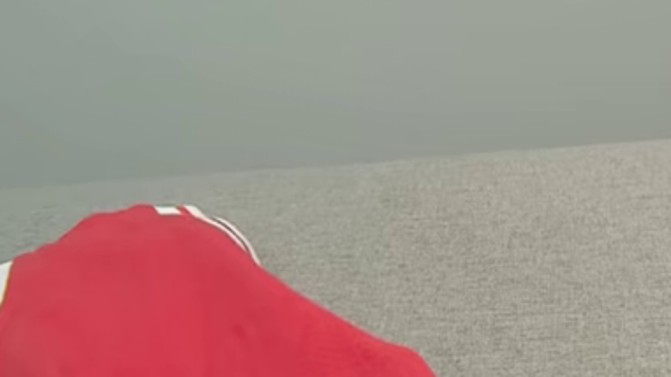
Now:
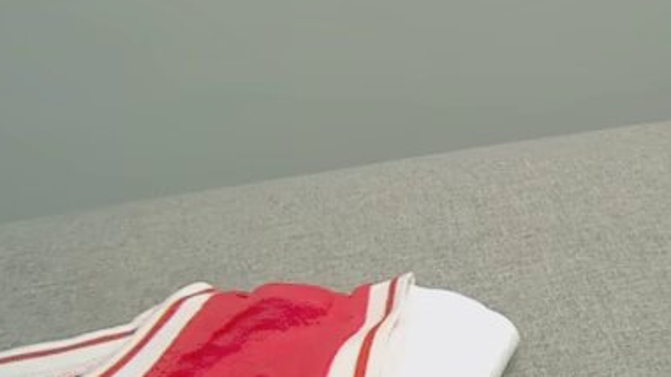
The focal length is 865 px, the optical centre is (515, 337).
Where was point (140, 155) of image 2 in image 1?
[455, 114]
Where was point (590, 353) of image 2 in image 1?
out of view
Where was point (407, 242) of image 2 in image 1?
out of view
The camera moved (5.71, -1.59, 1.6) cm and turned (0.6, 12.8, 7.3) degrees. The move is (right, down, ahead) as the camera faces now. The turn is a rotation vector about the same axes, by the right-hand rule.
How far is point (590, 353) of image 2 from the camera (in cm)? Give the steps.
Same point in image 1: out of view, so can't triangulate
Depth by eye ≈ 29.7 cm
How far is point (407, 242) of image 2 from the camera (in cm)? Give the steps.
Same point in image 1: out of view, so can't triangulate
Depth by eye ≈ 35.6 cm
